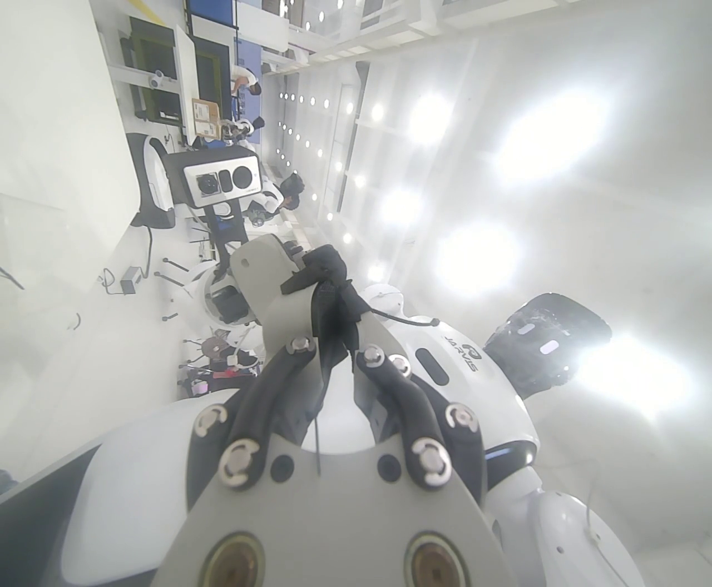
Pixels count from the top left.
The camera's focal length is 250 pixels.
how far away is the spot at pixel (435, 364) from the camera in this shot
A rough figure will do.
Depth: 16 in.
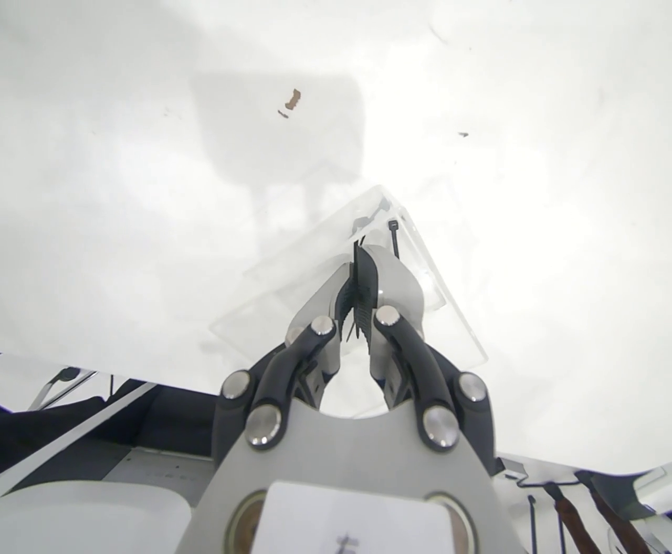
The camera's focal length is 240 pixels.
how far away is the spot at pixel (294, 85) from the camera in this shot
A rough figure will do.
Depth: 4 in.
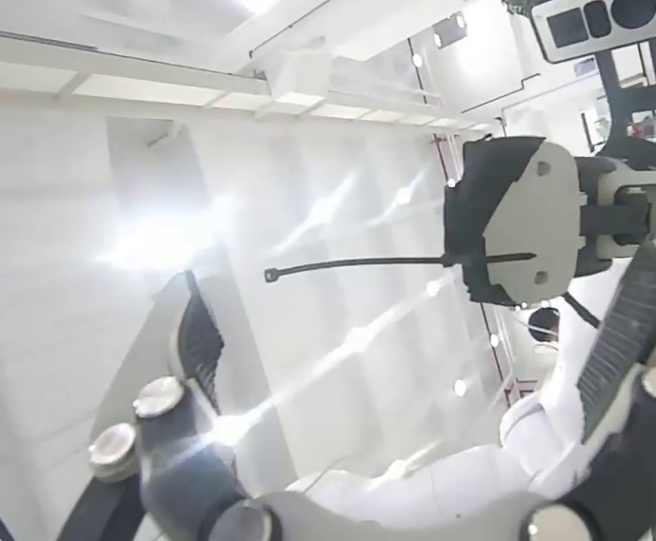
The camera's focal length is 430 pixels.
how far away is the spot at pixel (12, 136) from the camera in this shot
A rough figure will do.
Depth: 174 in.
